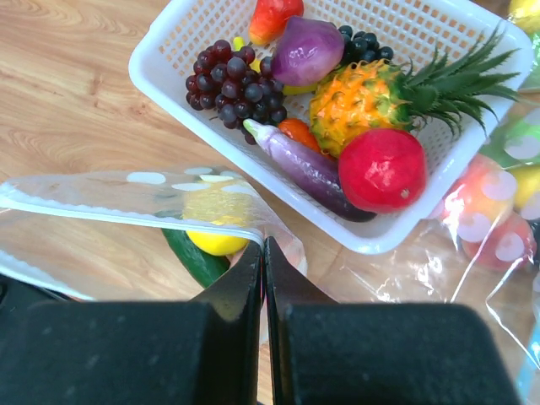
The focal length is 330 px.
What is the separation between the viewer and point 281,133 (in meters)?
0.357

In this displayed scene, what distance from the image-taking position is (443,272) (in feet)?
1.208

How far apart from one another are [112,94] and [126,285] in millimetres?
279

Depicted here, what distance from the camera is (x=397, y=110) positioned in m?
0.306

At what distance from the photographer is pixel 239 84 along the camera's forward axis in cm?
34.7

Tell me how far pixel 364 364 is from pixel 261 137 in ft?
1.103

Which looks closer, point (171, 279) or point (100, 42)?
point (171, 279)

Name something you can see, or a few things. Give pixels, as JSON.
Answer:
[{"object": "zip strip", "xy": [133, 216]}, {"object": "yellow fruit", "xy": [215, 221]}]

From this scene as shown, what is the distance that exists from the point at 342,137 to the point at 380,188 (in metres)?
0.089

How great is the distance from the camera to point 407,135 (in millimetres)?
267

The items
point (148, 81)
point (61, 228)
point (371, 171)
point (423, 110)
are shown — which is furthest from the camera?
point (61, 228)

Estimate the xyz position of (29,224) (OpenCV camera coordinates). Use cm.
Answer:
(-33.8, 3.3, 46.1)

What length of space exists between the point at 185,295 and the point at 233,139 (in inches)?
8.05

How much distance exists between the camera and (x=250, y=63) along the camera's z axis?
37.9 cm

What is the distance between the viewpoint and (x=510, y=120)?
29.5cm

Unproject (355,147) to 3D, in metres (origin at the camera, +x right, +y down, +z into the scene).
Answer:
(0.075, -0.045, 0.275)

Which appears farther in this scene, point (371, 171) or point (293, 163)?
point (293, 163)

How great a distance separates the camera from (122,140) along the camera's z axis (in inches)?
18.27
